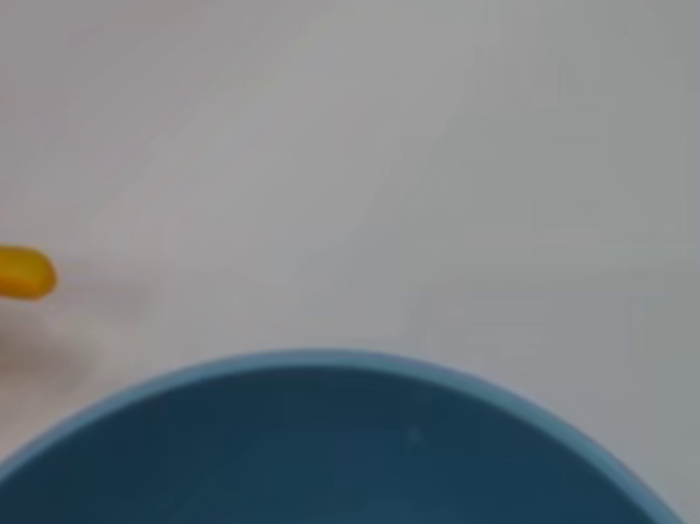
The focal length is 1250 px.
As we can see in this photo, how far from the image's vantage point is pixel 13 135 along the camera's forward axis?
1.591 feet

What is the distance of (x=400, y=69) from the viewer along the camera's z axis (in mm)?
478

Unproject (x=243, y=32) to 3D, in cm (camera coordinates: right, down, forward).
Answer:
(-4.3, -9.3, 51.0)

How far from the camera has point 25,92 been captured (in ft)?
1.651

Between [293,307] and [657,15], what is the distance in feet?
0.631

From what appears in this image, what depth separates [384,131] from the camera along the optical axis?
1.491 ft

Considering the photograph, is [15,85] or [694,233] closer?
[694,233]

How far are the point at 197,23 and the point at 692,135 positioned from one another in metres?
0.209

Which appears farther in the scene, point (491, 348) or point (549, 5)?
point (549, 5)

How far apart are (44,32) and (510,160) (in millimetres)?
213

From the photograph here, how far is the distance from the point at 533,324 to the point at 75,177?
0.180 metres

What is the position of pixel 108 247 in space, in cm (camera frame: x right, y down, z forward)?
(-8.1, -0.5, 43.6)

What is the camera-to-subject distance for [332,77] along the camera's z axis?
48.1 cm

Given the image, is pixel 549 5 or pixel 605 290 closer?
pixel 605 290

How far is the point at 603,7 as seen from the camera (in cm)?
48.7

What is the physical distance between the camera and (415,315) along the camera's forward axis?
1.290ft

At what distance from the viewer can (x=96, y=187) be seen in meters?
0.458

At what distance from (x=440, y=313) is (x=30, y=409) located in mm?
126

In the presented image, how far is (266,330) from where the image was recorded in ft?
1.309

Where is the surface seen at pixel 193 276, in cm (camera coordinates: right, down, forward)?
(-5.1, 0.5, 42.0)

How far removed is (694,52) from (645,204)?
0.083 meters
